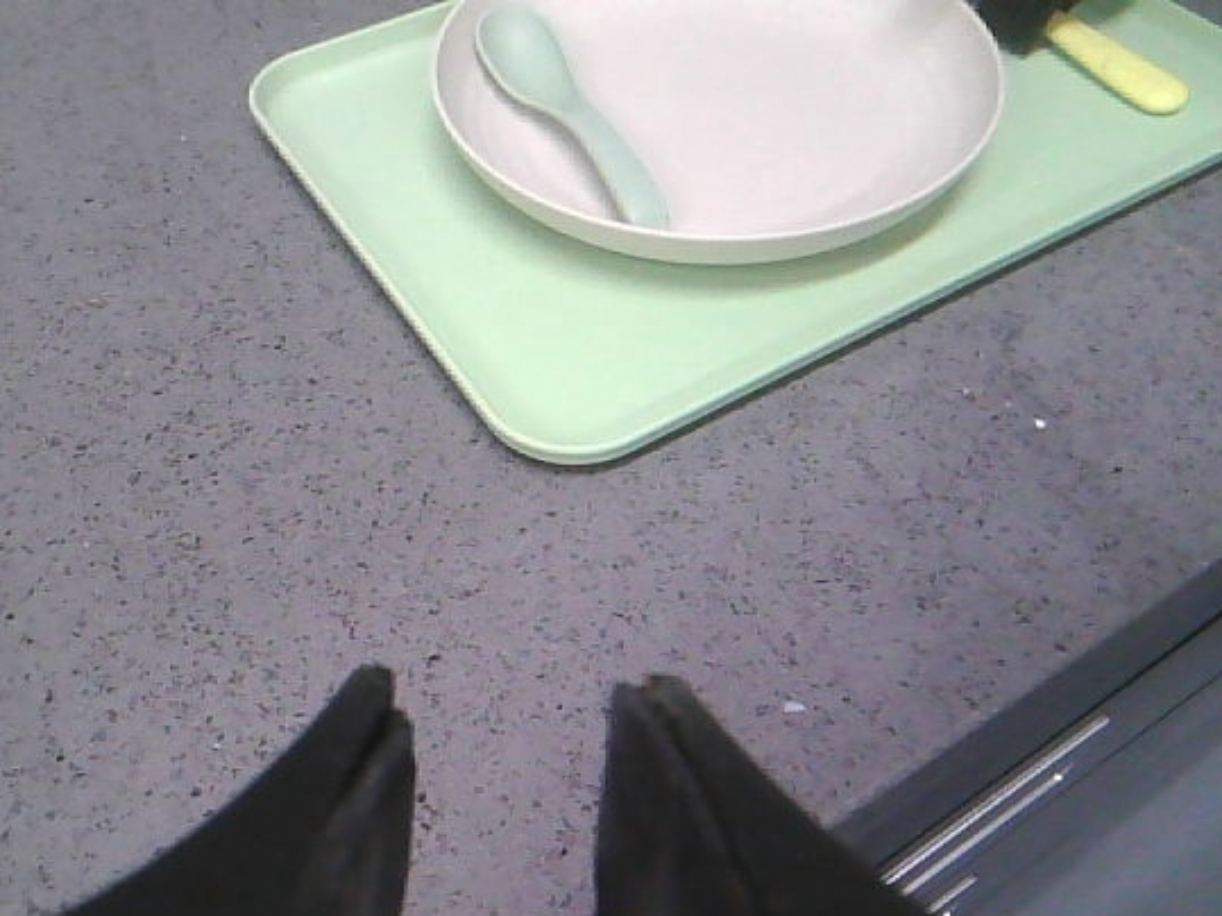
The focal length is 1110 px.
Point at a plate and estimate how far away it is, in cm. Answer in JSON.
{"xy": [794, 125], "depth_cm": 45.7}
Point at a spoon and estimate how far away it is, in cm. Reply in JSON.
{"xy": [518, 46], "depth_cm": 47.1}
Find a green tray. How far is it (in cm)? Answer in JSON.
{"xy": [583, 352], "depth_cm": 38.7}
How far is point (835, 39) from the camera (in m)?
0.49
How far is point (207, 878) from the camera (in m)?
0.07
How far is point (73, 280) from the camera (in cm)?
42.4
